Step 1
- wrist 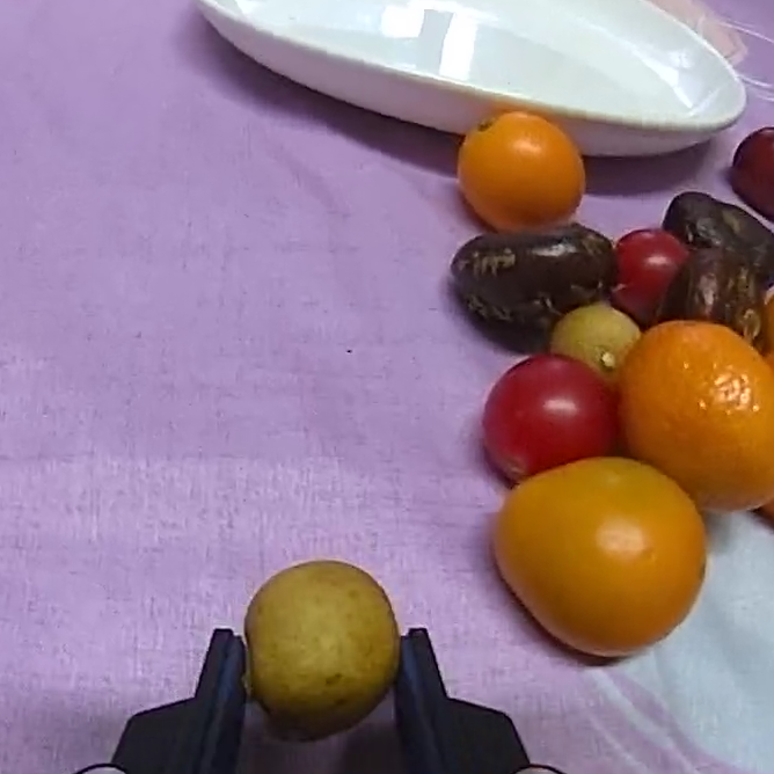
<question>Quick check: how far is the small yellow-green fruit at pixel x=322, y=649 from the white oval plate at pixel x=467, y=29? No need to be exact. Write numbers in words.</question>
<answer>Thirty-two centimetres</answer>
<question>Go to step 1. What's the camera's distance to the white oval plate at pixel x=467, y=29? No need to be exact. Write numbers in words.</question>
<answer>Twenty-nine centimetres</answer>
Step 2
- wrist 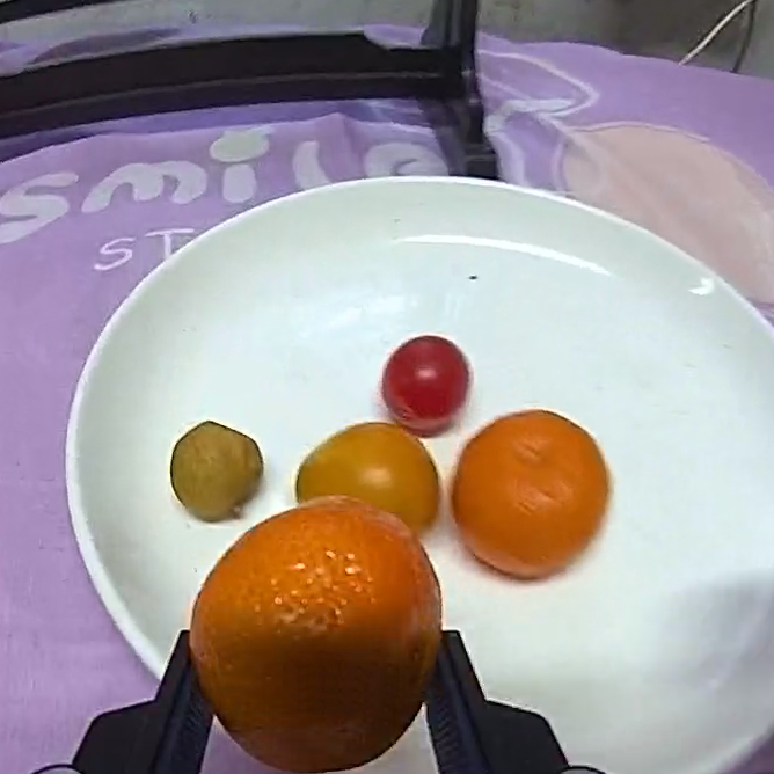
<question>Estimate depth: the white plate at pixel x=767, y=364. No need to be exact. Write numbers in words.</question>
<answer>Twenty-three centimetres</answer>
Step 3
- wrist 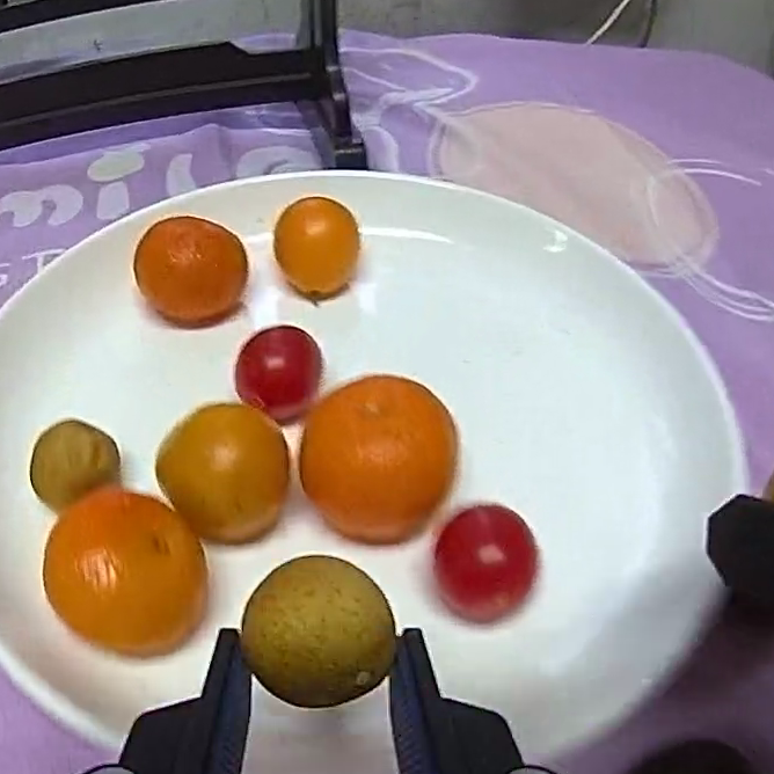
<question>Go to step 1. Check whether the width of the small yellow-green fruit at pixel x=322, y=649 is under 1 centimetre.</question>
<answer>No</answer>
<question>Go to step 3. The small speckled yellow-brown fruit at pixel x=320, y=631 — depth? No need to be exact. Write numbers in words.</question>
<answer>Eleven centimetres</answer>
